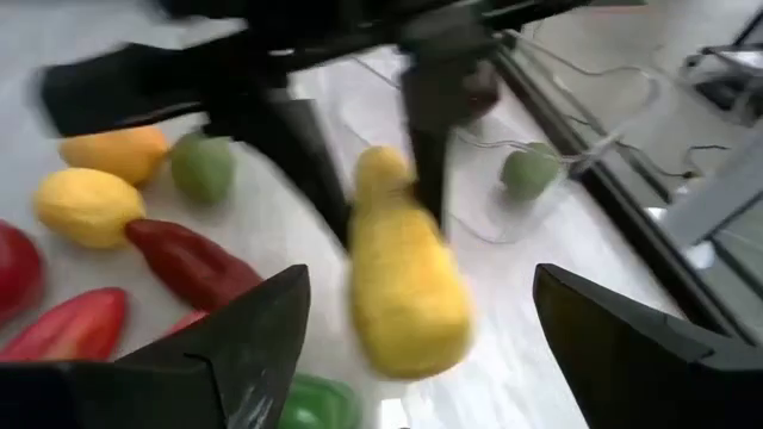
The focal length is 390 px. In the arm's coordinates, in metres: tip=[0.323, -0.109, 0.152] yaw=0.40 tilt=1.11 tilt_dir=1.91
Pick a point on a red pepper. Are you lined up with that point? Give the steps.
Red pepper: at (205, 274)
Where the gripper would land if lowered vertically: (417, 297)
Error right in the image ≈ -0.106 m
Error up in the image ≈ 0.071 m
Image right, in the arm's axes = (cos(yaw), sin(yaw)) = (cos(0.40), sin(0.40)) = (0.921, 0.389)
Image up, in the arm's axes = (-sin(yaw), cos(yaw)) = (-0.389, 0.921)
Move = error right × image right + error up × image up = -0.106 × (0.921, 0.389) + 0.071 × (-0.389, 0.921) = (-0.125, 0.024) m
New position = tip + move = (0.323, -0.109) + (-0.125, 0.024) = (0.198, -0.085) m
Length of the move = √((-0.125)² + 0.024²) = 0.127 m
Lined up (within 0.02 m)? 0.127 ≥ 0.02, so no
